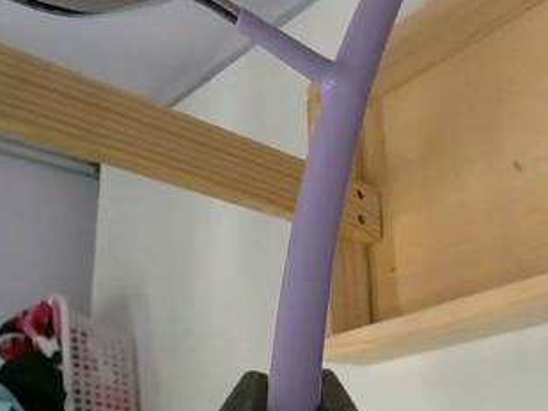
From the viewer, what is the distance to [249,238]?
2.323 ft

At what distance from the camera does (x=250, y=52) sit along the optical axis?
0.79m

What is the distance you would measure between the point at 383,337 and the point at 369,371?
0.08 m

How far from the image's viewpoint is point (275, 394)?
0.11 meters

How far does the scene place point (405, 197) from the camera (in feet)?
1.78

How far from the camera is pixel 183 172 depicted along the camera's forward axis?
17.75 inches

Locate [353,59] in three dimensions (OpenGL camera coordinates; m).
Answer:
(0.015, 0.027, -0.135)

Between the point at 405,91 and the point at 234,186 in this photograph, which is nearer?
the point at 234,186

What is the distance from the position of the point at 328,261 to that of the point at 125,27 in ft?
2.44

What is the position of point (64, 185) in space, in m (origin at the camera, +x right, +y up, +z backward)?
(-0.326, 0.029, -1.113)

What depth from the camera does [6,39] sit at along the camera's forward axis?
0.84m

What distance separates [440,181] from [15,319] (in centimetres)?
52.4

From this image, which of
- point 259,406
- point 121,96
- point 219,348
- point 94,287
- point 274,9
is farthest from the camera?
point 94,287

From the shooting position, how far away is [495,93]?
1.629ft

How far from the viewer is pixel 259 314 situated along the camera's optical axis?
26.14 inches

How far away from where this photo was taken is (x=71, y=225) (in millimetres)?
1102

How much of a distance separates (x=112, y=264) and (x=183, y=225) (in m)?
0.19

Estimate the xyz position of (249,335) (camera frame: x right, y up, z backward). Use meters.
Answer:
(-0.024, -0.127, -0.669)

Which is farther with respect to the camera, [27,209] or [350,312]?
[27,209]

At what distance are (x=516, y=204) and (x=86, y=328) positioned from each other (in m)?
0.53

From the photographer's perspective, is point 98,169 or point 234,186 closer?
point 234,186

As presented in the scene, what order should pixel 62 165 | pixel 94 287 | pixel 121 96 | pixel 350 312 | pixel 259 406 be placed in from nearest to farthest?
pixel 259 406 < pixel 121 96 < pixel 350 312 < pixel 94 287 < pixel 62 165

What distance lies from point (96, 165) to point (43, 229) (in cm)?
13.4
